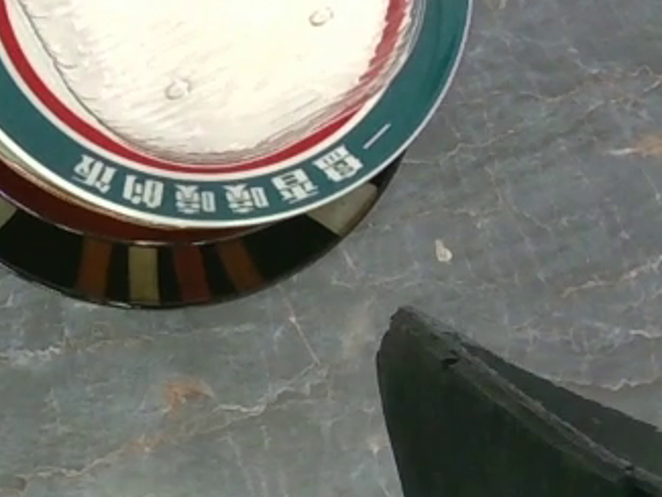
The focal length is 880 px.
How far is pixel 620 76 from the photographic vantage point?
0.429 m

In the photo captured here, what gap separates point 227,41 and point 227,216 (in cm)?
7.1

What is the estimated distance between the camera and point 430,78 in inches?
13.09

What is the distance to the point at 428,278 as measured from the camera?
384mm

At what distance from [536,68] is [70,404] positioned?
0.251 metres

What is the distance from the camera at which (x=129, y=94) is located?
310 millimetres

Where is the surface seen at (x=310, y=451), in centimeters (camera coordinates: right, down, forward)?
(-0.9, 8.0, 35.6)

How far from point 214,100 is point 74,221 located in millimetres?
68

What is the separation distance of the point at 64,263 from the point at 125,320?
1.56 inches

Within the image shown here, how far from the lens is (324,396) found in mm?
361

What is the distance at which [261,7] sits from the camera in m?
0.332

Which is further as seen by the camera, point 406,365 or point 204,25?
point 204,25

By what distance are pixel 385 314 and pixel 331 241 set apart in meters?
0.047

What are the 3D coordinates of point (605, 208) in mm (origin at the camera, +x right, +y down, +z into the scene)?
(115, -18, 415)

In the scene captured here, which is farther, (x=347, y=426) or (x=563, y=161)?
(x=563, y=161)

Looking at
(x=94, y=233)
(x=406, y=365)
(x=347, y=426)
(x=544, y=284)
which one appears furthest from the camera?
(x=544, y=284)

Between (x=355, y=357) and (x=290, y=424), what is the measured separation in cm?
3.8

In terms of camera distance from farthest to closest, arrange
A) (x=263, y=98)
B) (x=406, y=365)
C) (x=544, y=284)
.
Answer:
(x=544, y=284)
(x=263, y=98)
(x=406, y=365)

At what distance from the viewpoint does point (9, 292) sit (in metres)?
0.328

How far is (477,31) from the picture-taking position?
0.411m

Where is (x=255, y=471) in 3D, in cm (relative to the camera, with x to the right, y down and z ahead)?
(-3.0, 8.7, 34.7)

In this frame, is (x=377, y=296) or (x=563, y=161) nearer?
(x=377, y=296)

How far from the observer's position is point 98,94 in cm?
30.5
